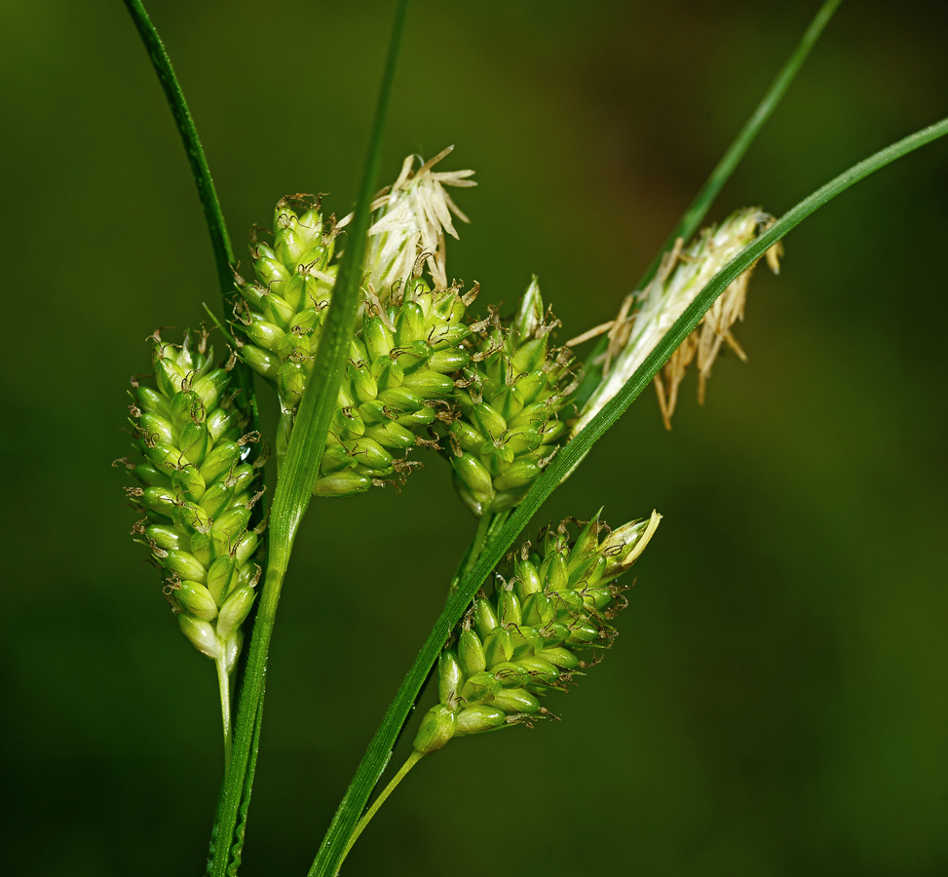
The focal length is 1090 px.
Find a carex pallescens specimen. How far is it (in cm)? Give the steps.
Location: (198, 498)
Endpoints: (186, 334), (227, 743)
Size in pixels = √((227 − 186)² + (743 − 334)²) = 411 px
Physical size ≈ 2.0 cm
Depth = focal length × physical size / size in pixels = 1090 × 2.0 / 411 = 5.3 cm
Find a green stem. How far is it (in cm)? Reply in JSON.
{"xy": [382, 799], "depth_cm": 5.2}
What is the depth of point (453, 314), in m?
0.056
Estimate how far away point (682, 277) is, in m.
0.070
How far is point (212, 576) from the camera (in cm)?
5.3
